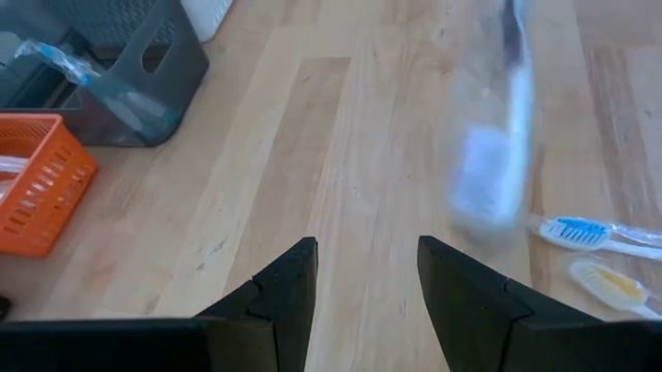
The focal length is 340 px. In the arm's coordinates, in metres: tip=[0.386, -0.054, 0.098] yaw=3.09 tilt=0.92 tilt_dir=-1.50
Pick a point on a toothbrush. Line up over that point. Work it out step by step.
Toothbrush: pixel (580, 234)
Going straight down, the gripper lands at: (379, 315)
Offset right in the picture ≈ 0.116 m
Offset up in the picture ≈ 0.036 m
Picture right, in the arm's axes = (cos(yaw), sin(yaw)) = (cos(3.09), sin(3.09)) = (-0.999, 0.052)
Picture up, in the arm's axes = (-sin(yaw), cos(yaw)) = (-0.052, -0.999)
Move = offset right × picture right + offset up × picture up = 0.116 × (-0.999, 0.052) + 0.036 × (-0.052, -0.999) = (-0.118, -0.030) m
Goal = tip + move = (0.386, -0.054) + (-0.118, -0.030) = (0.268, -0.084) m
Distance to move = √((-0.118)² + (-0.030)²) = 0.122 m
Already lined up (within 0.02 m)? 0.122 ≥ 0.02, so no
